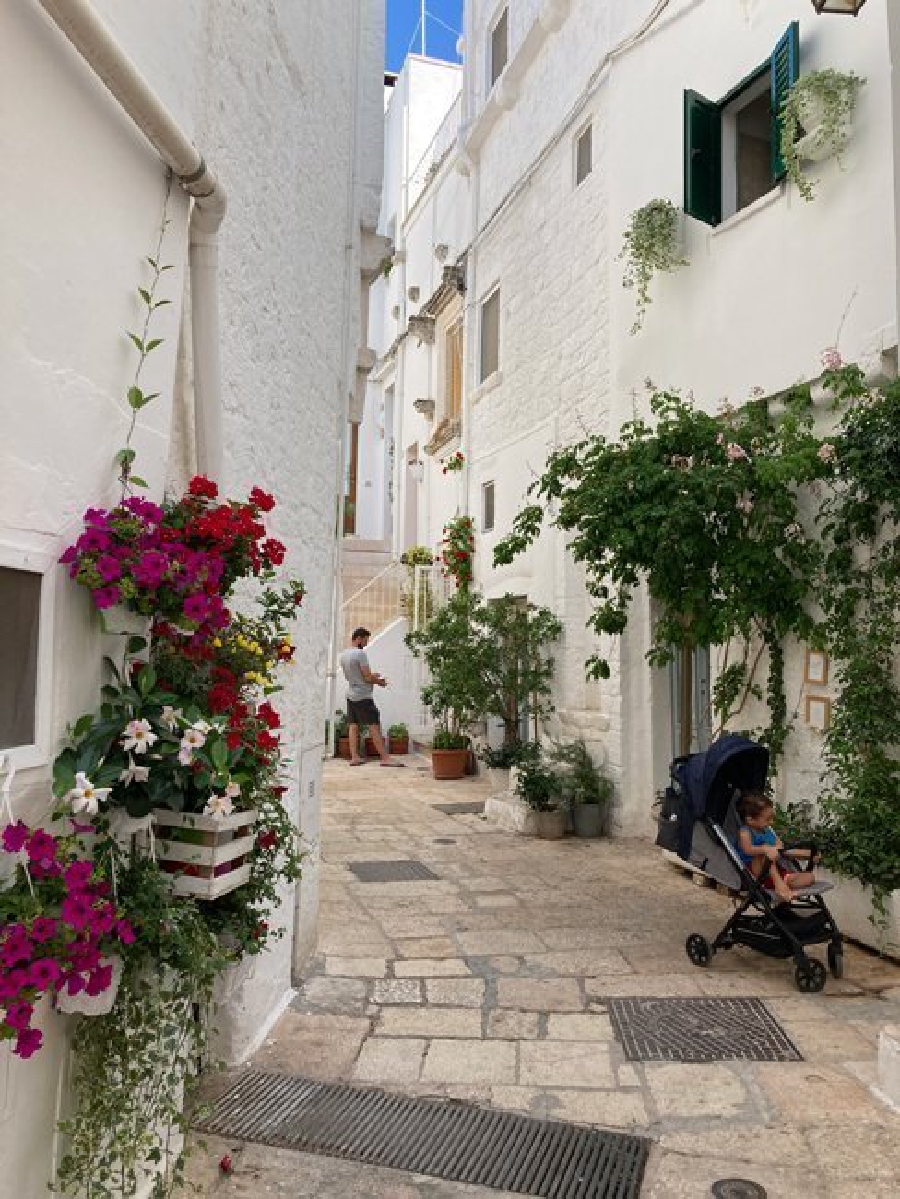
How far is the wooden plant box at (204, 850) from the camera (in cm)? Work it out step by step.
Endpoints: (153, 840), (255, 840)
Physical size ≈ 26.4 cm
Apparent size = 255 − 153 = 102 px
Focal length ≈ 960 px
Distance from the camera = focal length × physical size ÷ apparent size = 960 × 26.4 ÷ 102 = 248.5 cm
